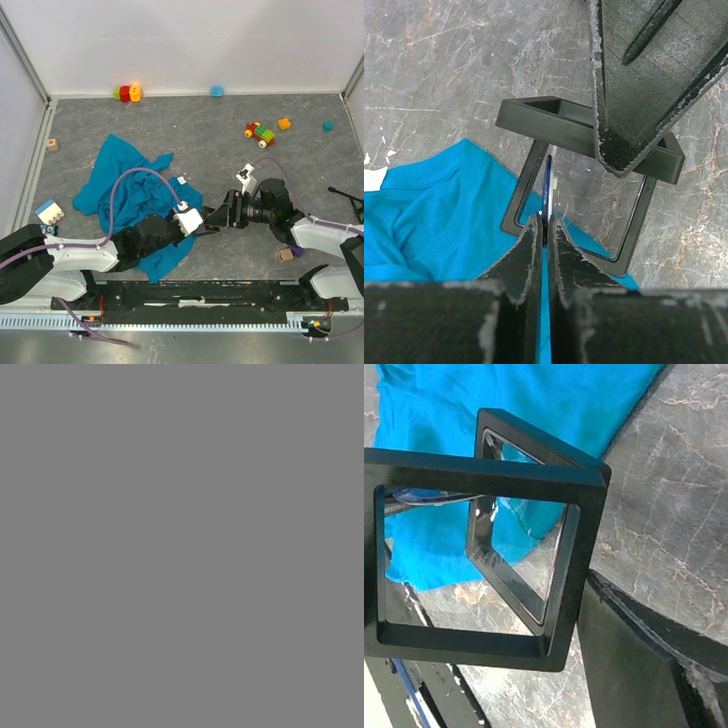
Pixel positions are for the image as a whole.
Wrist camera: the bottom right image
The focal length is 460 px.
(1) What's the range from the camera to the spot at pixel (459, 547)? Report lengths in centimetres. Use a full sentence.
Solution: The depth at the spot at pixel (459, 547) is 27.2 centimetres.
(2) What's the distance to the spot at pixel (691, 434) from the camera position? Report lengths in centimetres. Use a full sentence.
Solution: The spot at pixel (691, 434) sits 17.2 centimetres from the camera.
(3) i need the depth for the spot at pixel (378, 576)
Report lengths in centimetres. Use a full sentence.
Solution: The depth at the spot at pixel (378, 576) is 13.1 centimetres.
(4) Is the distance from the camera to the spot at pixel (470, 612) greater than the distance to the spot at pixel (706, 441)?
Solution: Yes
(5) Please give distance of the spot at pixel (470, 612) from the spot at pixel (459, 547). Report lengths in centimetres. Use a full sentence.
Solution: The distance from the spot at pixel (470, 612) to the spot at pixel (459, 547) is 4.2 centimetres.
